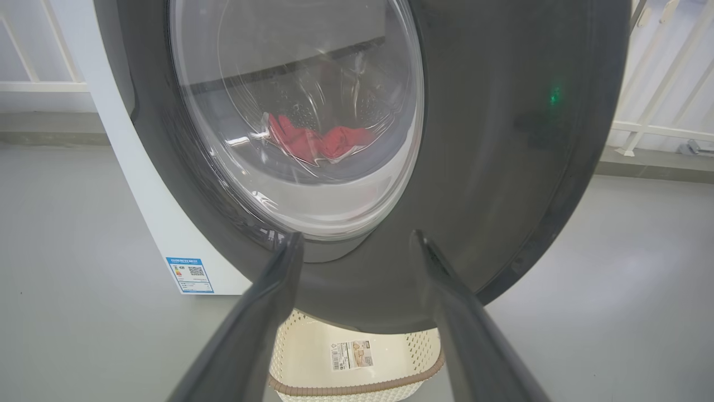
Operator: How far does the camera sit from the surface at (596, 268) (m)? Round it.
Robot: 0.76 meters
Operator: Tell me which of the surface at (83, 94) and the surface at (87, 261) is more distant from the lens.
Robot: the surface at (83, 94)
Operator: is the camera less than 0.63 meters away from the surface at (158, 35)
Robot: yes
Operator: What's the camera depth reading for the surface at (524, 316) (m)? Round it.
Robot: 0.62 meters
